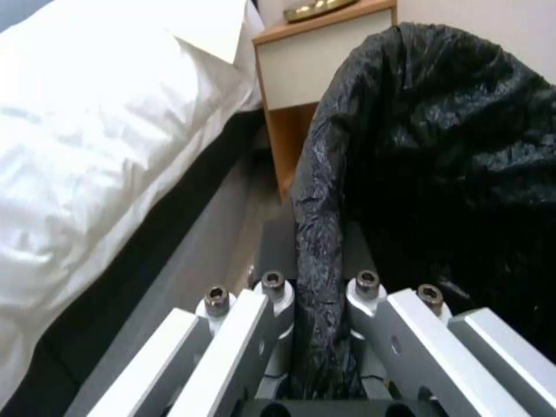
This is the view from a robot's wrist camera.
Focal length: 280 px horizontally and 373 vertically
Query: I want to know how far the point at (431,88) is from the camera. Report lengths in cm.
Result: 15.8
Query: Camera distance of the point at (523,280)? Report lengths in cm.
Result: 19.2
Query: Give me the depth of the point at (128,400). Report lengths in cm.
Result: 6.7
